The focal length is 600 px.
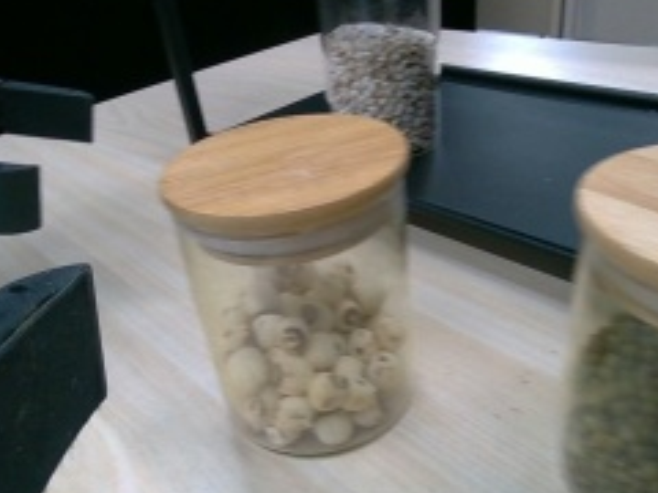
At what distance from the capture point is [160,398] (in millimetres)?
204

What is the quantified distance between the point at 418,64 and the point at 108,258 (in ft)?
0.61

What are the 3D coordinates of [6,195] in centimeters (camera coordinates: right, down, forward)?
(-11.0, -1.7, 20.2)

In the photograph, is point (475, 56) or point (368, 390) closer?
point (368, 390)

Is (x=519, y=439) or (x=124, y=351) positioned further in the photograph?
(x=124, y=351)

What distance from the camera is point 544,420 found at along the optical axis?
17.4 centimetres

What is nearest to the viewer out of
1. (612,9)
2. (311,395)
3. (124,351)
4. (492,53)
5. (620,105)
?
(311,395)

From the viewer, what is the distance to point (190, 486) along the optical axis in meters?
0.17

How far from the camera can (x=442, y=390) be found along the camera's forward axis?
0.622 ft

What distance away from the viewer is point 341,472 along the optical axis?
0.17 meters

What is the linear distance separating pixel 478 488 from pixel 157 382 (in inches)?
4.51

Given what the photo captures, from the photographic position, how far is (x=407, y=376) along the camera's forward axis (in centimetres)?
18.0

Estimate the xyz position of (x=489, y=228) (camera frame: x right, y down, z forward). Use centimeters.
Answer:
(6.8, -0.8, 25.3)

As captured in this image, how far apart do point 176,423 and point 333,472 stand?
5.6cm

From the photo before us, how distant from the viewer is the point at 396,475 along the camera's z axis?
0.17 meters

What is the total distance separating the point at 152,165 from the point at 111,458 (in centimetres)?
25.0

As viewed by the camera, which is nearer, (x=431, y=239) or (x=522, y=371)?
(x=522, y=371)

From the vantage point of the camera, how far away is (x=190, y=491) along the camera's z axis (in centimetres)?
16.9

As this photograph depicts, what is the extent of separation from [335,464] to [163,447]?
0.180 feet

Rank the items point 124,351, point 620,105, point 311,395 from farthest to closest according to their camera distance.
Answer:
point 620,105, point 124,351, point 311,395

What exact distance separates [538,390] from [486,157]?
16.0cm

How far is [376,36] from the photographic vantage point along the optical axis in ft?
1.00

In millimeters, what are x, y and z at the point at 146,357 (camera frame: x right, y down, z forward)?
(-68, 42, 224)
